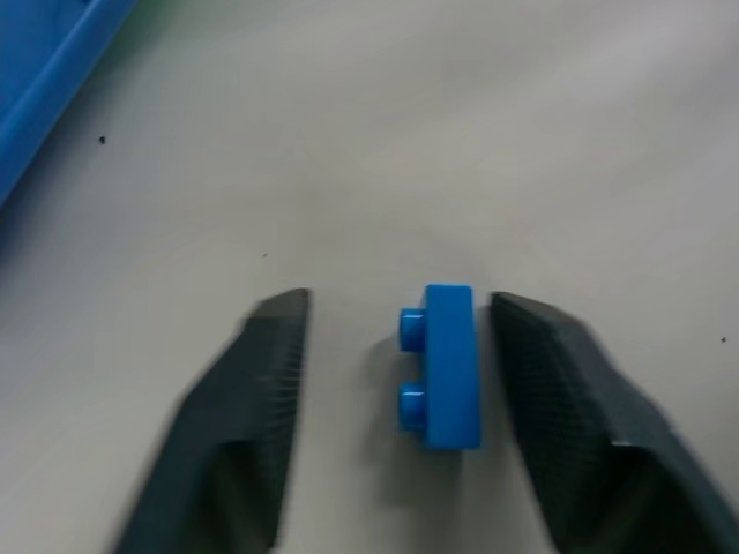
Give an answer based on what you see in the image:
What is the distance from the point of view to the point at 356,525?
3.53 inches

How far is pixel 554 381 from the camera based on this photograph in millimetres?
72

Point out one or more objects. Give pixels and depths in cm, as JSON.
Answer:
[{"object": "small blue studded block", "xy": [450, 365], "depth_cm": 9.0}]

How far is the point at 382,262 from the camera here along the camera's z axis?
11.4 centimetres

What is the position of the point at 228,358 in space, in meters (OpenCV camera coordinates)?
(-0.023, 0.013, 0.074)

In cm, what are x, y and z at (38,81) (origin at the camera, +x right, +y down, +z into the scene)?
(-7.5, -4.5, 10.2)

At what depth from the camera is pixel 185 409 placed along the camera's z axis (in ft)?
0.217

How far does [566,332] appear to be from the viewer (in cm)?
7.6

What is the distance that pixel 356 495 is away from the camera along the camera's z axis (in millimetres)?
92

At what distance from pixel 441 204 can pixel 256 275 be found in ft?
0.169

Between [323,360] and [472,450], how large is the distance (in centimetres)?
3.7

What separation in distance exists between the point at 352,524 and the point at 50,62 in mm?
123

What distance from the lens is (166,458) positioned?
0.201ft

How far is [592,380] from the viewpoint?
0.066 metres

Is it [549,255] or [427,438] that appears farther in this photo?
[549,255]

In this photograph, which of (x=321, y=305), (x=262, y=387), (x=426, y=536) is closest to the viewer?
(x=262, y=387)

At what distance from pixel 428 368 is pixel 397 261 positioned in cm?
3.3

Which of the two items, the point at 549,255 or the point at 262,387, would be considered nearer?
the point at 262,387
